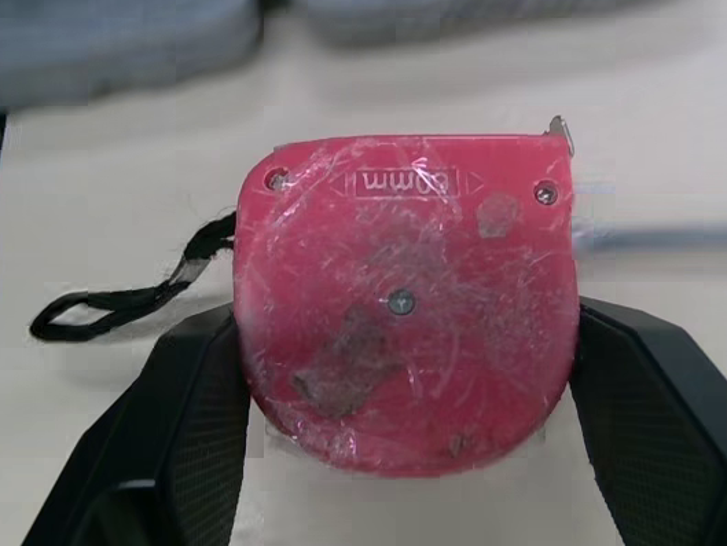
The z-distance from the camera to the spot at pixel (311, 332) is 3.5 in.
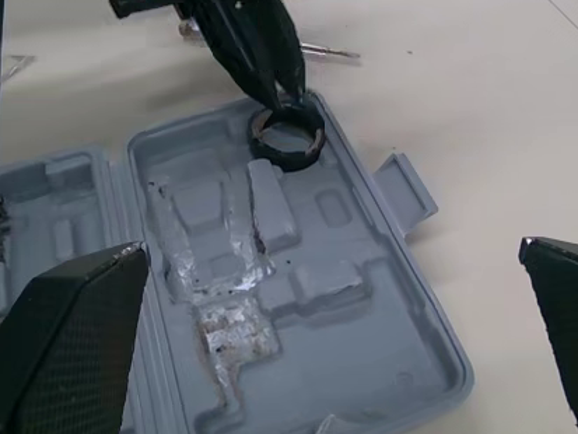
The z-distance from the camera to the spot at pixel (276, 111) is 11.8 in.
